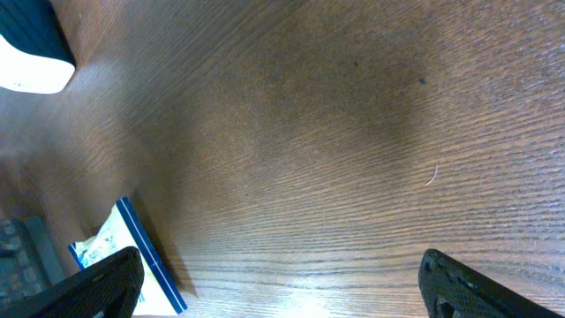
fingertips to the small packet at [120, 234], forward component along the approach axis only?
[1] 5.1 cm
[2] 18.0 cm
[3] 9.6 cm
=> 2
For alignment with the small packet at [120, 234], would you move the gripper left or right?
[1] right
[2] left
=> 2
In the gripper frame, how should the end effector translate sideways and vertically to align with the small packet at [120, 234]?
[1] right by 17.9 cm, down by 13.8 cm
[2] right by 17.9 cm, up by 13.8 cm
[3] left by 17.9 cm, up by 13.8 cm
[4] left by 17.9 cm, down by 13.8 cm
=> 4
